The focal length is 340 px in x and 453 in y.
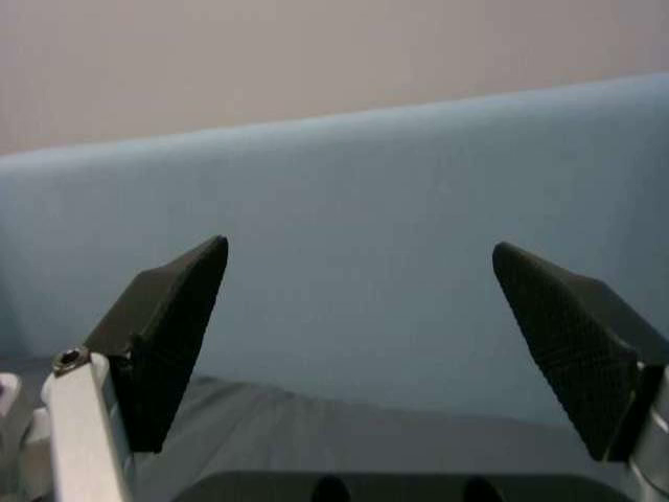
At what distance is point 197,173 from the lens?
631 mm

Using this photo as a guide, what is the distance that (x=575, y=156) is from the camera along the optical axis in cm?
46.2

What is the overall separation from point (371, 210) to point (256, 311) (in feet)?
0.829

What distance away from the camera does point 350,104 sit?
0.642m

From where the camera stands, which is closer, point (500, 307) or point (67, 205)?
point (500, 307)

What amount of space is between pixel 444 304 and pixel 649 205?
275mm

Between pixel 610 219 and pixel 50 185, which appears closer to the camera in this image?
pixel 610 219

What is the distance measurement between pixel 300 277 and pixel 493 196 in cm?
32.3

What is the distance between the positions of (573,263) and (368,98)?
1.273 ft

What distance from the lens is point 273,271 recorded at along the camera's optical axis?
60.8cm

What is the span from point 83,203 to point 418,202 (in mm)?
685

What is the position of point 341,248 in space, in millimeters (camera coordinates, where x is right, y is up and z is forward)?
(18, 6, 573)

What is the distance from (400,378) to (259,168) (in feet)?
1.177

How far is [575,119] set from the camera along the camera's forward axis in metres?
0.458

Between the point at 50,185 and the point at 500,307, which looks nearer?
the point at 500,307

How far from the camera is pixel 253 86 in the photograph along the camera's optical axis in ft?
2.224

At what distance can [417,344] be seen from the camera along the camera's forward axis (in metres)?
0.552

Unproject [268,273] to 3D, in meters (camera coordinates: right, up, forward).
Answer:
(-0.113, -0.027, 0.611)

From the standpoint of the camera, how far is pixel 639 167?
0.436 m

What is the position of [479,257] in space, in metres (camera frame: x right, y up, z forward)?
(0.225, -0.005, 0.512)

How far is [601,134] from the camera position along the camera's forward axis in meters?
0.449
